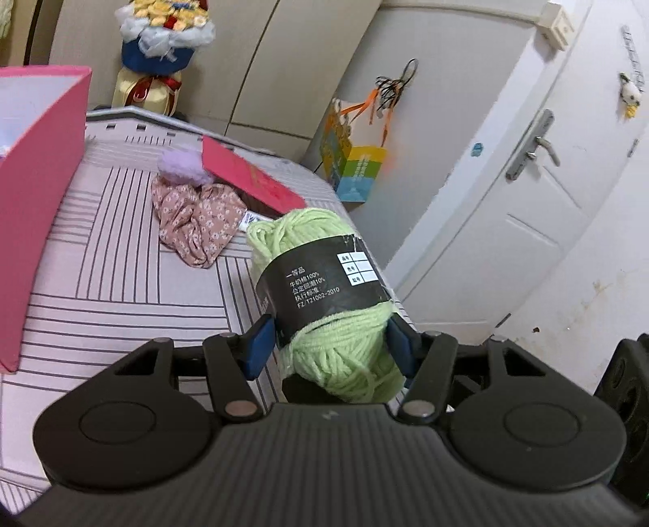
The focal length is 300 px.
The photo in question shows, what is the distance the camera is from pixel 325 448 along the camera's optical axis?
0.156 ft

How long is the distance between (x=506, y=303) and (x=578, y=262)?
41.4 centimetres

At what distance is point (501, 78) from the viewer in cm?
49.3

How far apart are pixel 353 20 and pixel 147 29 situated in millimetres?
715

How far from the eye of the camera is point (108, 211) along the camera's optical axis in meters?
0.24

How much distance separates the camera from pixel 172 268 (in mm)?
238

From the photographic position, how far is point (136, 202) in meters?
0.27

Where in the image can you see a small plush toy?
(629, 95)

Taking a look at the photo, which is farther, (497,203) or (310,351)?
(497,203)

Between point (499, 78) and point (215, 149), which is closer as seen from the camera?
point (215, 149)

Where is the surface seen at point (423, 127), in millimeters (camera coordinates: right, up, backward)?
(238, 309, -689)

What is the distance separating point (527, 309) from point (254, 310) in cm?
145.8

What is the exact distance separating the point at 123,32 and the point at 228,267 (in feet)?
2.07

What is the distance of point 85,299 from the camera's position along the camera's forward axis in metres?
0.17

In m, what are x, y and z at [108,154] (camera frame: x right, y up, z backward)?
(-0.283, 0.124, -0.299)

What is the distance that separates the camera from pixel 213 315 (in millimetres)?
225

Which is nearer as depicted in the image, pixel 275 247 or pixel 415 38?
pixel 275 247

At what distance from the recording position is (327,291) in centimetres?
14.2
